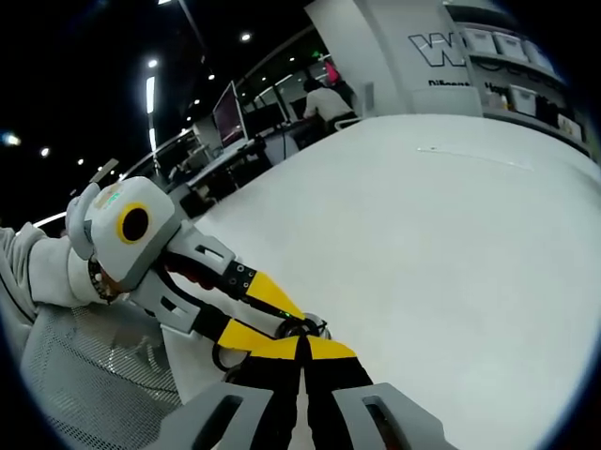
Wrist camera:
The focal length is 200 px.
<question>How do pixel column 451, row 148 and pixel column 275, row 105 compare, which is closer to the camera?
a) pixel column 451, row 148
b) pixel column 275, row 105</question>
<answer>a</answer>
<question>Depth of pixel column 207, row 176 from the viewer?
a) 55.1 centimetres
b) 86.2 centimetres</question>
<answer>a</answer>
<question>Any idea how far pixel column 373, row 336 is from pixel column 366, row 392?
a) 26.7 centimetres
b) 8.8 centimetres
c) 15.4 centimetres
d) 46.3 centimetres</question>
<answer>b</answer>
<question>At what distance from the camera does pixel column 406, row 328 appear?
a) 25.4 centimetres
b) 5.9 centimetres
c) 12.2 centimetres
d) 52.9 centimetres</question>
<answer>c</answer>
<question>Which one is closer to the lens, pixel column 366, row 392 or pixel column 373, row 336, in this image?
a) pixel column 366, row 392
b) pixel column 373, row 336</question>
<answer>a</answer>
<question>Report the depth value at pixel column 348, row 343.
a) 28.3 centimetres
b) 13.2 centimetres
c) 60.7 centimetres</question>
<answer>b</answer>
